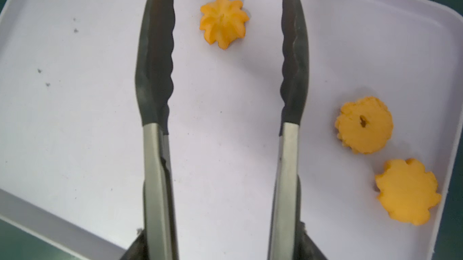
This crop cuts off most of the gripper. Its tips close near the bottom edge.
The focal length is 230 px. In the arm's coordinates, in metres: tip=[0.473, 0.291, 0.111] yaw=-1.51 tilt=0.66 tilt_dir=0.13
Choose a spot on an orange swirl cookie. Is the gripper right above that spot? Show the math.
Orange swirl cookie: at (364, 121)
Where the gripper would land: (226, 206)
Error right in the image ≈ 0.109 m
Error up in the image ≈ 0.061 m
Image right, in the arm's axes = (cos(yaw), sin(yaw)) = (cos(-1.51), sin(-1.51)) = (0.061, -0.998)
Image up, in the arm's axes = (-sin(yaw), cos(yaw)) = (0.998, 0.061)
Move = error right * image right + error up * image up = 0.109 * (0.061, -0.998) + 0.061 * (0.998, 0.061) = (0.068, -0.105) m
New position = tip + move = (0.473, 0.291) + (0.068, -0.105) = (0.541, 0.186) m
Distance to move = sqrt(0.068^2 + (-0.105)^2) = 0.125 m
Lined up (within 0.02 m)? 0.125 >= 0.02, so no
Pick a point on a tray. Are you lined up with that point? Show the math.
Tray: at (38, 149)
Where the gripper would land: (226, 206)
Error right in the image ≈ -0.164 m
Error up in the image ≈ 0.041 m
Image right, in the arm's axes = (cos(yaw), sin(yaw)) = (cos(-1.51), sin(-1.51)) = (0.061, -0.998)
Image up, in the arm's axes = (-sin(yaw), cos(yaw)) = (0.998, 0.061)
Move = error right * image right + error up * image up = -0.164 * (0.061, -0.998) + 0.041 * (0.998, 0.061) = (0.031, 0.166) m
New position = tip + move = (0.473, 0.291) + (0.031, 0.166) = (0.504, 0.457) m
Distance to move = sqrt(0.031^2 + 0.166^2) = 0.169 m
Lined up (within 0.02 m)? 0.169 >= 0.02, so no
